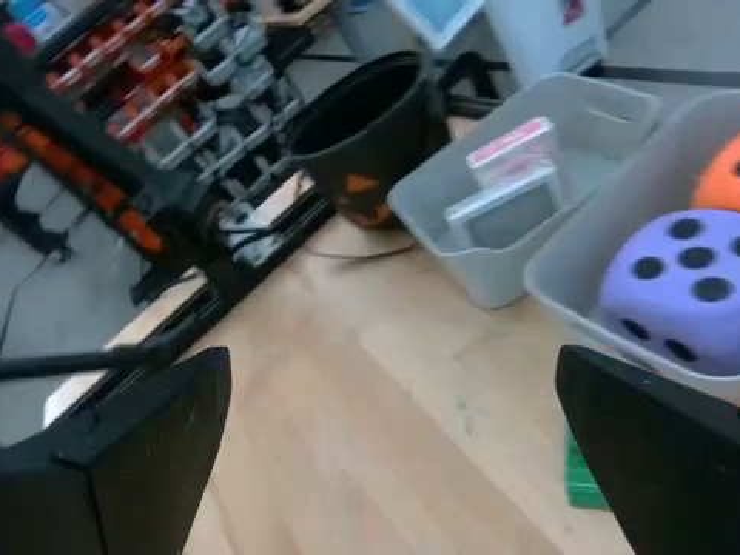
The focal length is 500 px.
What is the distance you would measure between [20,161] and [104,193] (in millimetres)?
441

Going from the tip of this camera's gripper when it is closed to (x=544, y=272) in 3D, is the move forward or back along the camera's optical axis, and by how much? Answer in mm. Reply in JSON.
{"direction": "forward", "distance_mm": 221}

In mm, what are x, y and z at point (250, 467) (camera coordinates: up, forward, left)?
(-173, 444, 109)

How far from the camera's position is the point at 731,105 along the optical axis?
34.1cm

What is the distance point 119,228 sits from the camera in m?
2.52

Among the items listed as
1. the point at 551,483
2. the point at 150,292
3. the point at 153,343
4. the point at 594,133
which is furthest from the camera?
the point at 150,292

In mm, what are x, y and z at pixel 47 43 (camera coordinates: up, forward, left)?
(875, 1795, 1210)

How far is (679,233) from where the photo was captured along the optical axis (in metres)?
0.29

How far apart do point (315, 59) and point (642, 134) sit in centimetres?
363.7

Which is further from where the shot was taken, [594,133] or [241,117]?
[241,117]

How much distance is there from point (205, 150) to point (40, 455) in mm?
2283

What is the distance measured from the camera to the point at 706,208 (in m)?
0.29

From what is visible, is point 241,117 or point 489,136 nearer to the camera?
point 489,136

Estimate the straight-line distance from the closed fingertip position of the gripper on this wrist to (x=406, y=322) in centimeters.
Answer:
35.8

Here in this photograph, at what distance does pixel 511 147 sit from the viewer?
39.8 cm

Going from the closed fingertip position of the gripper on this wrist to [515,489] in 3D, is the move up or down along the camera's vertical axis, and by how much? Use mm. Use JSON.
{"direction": "down", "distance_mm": 116}

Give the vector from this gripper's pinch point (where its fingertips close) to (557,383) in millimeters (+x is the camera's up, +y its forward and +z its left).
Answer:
(-3, 1, -36)

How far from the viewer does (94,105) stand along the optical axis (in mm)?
1998

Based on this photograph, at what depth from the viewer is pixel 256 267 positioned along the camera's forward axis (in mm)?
638

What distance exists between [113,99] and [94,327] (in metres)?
1.41

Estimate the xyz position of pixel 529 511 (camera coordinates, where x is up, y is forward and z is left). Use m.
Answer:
(-0.143, 0.307, -0.097)

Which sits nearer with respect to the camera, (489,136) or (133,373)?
(489,136)

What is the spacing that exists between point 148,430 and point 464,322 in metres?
0.38

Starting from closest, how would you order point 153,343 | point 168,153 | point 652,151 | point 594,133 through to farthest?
point 652,151 < point 594,133 < point 153,343 < point 168,153

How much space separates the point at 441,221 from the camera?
0.49m

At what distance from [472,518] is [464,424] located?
67 millimetres

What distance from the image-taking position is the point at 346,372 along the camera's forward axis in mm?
464
